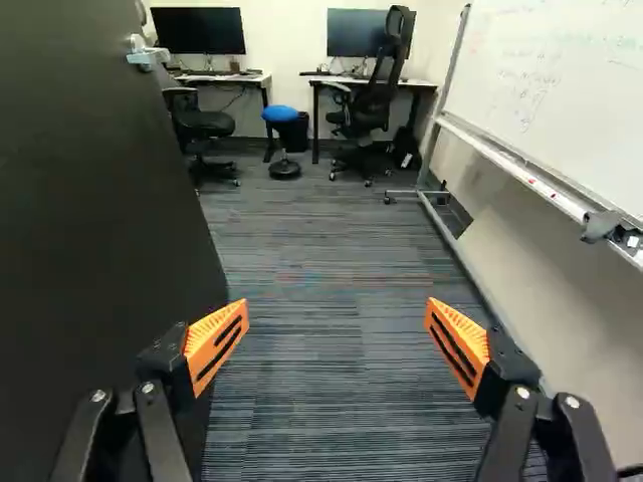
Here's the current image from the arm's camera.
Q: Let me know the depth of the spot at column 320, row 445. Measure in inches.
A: 31.4 in from the camera.
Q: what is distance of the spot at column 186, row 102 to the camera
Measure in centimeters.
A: Depth: 205.6 cm.
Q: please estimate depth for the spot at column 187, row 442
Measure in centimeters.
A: 67.4 cm or so.
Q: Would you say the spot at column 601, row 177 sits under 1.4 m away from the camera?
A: yes
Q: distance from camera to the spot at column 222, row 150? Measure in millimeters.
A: Maybe 2949 mm.
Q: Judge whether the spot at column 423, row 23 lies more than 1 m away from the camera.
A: yes
